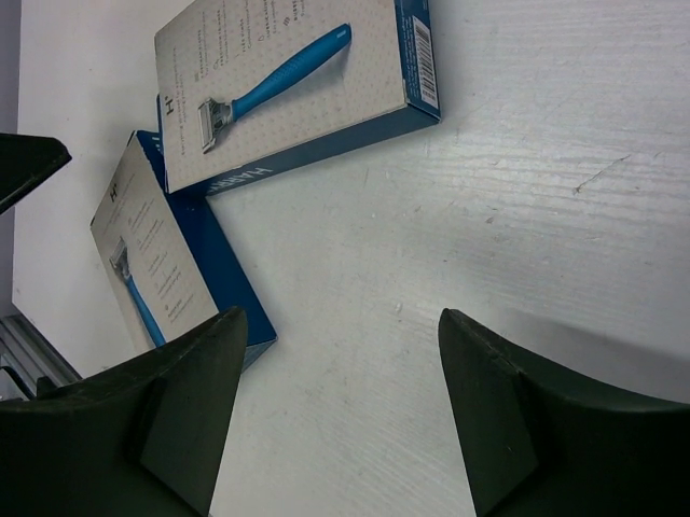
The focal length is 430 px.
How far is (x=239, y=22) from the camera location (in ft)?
0.76

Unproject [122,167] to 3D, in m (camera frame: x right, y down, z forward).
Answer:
(-0.171, -0.070, 0.327)

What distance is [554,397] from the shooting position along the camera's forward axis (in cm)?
6.9

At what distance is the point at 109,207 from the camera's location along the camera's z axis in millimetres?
342

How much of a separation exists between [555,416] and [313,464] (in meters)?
0.22

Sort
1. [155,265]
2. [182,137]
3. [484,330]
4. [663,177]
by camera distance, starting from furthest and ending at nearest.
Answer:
1. [155,265]
2. [182,137]
3. [663,177]
4. [484,330]

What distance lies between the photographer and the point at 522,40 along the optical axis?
0.576ft

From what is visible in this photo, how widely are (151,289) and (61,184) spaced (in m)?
0.29

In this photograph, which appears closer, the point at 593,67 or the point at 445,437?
the point at 593,67

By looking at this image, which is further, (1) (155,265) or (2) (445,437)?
(1) (155,265)

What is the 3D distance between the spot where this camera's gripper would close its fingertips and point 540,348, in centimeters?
9.1

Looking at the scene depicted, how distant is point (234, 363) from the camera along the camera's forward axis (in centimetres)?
13.5

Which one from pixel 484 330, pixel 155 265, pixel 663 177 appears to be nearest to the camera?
pixel 484 330

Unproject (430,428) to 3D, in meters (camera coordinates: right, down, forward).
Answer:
(0.043, 0.084, 0.208)

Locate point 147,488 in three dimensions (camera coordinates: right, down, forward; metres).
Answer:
(-0.036, 0.043, 0.078)

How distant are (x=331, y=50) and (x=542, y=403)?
0.573 feet

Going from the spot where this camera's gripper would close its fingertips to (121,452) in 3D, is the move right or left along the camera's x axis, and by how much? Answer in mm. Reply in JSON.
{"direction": "left", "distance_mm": 33}

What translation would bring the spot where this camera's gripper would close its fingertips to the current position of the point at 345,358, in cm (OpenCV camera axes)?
(0.4, 3.8, 9.0)

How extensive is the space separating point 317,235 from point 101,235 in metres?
0.21

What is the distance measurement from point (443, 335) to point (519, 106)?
0.10m

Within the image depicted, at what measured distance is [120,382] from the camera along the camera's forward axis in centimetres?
8.1

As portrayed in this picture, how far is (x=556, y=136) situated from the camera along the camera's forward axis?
0.554ft

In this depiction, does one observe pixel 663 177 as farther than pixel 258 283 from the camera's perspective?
No

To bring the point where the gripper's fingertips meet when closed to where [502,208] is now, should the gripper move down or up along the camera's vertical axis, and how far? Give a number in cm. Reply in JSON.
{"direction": "up", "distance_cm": 4.0}

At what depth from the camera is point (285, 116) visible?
21.5 cm

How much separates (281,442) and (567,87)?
0.25 metres

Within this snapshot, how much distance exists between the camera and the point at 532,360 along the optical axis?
0.307 feet
